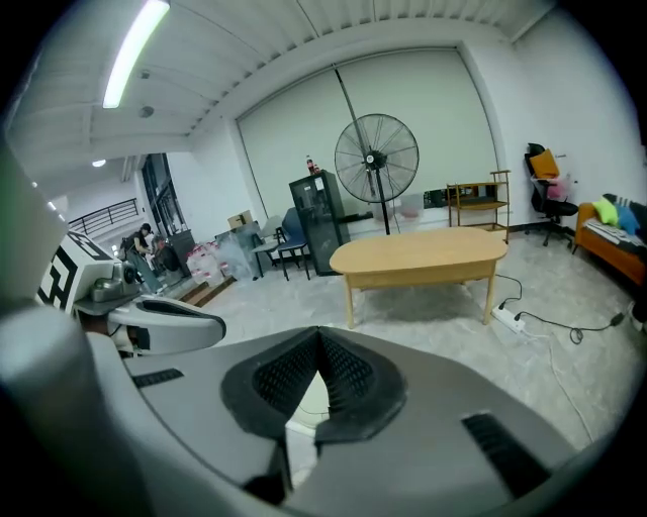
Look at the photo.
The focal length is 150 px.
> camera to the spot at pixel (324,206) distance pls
About 138.7cm.
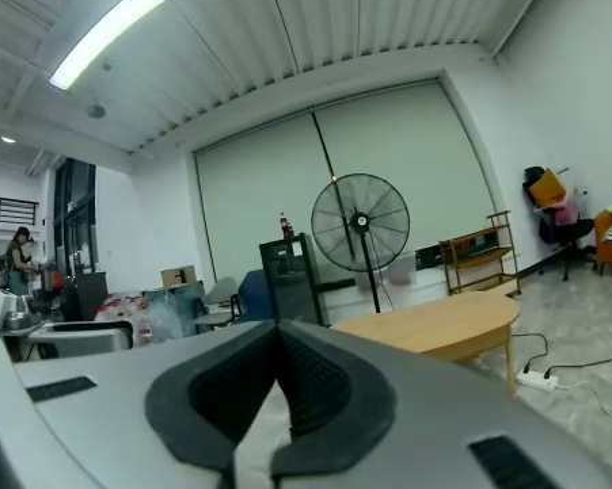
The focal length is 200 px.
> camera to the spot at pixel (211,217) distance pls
About 250.1cm.
